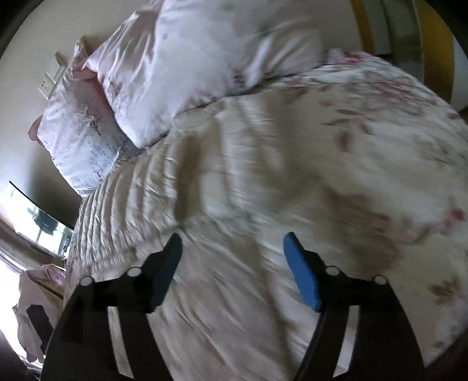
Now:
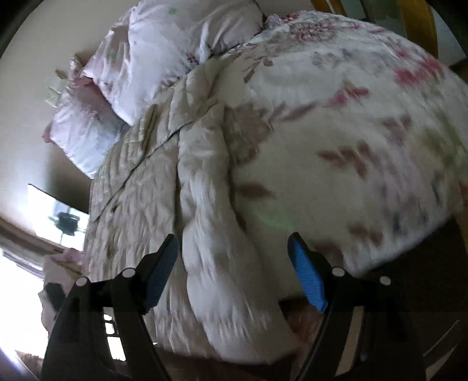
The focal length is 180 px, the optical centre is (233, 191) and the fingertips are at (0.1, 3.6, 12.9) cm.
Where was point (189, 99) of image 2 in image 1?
[274, 159]
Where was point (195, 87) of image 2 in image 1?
[282, 140]
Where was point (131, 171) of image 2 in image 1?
[150, 237]
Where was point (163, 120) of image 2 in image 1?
[214, 177]
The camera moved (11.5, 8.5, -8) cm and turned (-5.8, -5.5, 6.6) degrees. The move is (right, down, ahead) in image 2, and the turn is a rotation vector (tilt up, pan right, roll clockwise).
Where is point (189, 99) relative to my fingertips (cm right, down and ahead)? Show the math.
In image 1: (274, 159)
Lens distortion: noticeable, but triangulation still works here
With the camera's turn undone = (274, 159) rotated by (5.8, 5.5, -6.6) degrees = (289, 133)
Disparity in x = 289 - 189 = 100 px
Pixels from centre = 289 - 233 = 56 px
Depth = (focal length * move right - pixels from centre * move ahead) / disparity = (180 * 11.5 - 56 * (-8)) / 100 = (2070 - (-448)) / 100 = 2518 / 100 = 25.2 cm
Right of the camera ~ -6.9 cm
Down from the camera ~ -14.5 cm
Offset = (right, down, depth) - fingertips = (-6.9, -14.5, 25.2) - (0.1, 3.6, 12.9) = (-7.0, -18.1, 12.3) cm
Would closing now pinch that exact spot? no
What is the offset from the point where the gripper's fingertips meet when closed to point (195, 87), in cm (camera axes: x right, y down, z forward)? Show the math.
In image 1: (282, 140)
Lens distortion: too large to triangulate
Depth by eye ~ 25.4 cm
Right of the camera ~ -6.2 cm
Down from the camera ~ -17.0 cm
Offset = (right, down, depth) - fingertips = (-6.2, -17.0, 25.4) - (0.1, 3.6, 12.9) = (-6.3, -20.6, 12.5) cm
Would closing now pinch that exact spot? no
